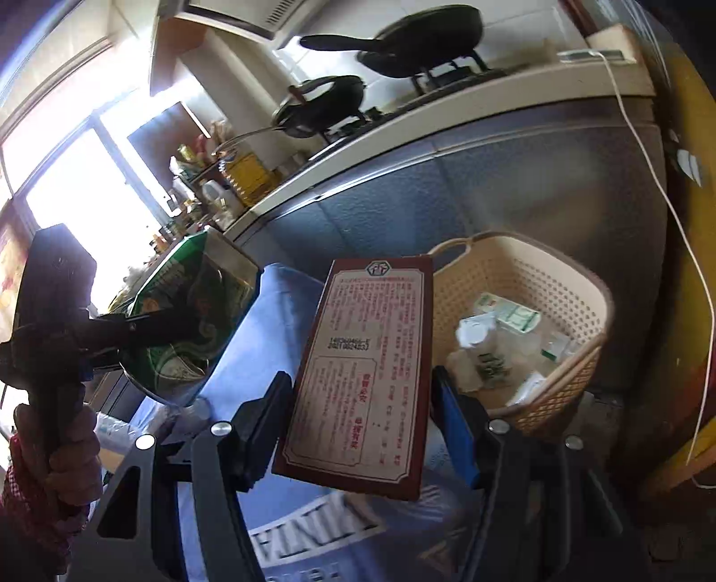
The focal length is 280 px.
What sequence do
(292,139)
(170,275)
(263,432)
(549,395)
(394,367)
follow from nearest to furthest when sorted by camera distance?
(263,432)
(394,367)
(170,275)
(549,395)
(292,139)

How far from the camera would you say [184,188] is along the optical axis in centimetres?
108.2

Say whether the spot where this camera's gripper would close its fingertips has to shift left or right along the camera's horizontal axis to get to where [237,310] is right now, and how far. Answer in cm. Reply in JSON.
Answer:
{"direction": "left", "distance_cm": 8.1}

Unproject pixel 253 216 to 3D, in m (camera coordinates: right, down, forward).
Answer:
(-0.403, -0.328, 0.937)

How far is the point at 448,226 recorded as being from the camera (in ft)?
1.669

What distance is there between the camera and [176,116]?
1.112 metres

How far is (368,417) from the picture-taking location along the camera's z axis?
9.7 centimetres

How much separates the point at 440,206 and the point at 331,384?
0.460m

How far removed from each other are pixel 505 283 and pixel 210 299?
0.443 m

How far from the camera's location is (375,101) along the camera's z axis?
2.840 feet

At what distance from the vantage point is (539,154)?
11.09 inches

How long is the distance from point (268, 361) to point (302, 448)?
192 millimetres

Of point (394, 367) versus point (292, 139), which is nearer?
point (394, 367)

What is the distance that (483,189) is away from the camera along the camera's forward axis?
394 millimetres

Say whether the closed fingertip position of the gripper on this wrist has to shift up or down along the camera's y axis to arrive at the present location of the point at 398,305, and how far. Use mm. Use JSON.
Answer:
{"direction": "up", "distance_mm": 36}

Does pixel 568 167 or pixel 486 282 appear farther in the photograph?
pixel 486 282

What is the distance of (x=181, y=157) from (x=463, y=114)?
4.480 feet

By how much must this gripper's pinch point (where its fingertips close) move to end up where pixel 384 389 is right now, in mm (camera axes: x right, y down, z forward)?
(8, -3, -26)

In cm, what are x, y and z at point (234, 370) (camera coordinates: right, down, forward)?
(-15.4, 8.1, 30.2)

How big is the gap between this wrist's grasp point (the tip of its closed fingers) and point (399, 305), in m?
0.040

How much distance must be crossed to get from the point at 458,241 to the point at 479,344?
200mm

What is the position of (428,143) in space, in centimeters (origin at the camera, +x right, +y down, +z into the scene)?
(11.2, -26.5, 38.7)

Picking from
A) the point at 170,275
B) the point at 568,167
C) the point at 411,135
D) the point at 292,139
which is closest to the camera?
the point at 170,275

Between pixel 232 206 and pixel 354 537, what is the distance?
1.270 metres

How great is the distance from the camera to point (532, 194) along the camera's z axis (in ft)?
1.118

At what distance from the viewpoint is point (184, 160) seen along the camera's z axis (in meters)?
1.031
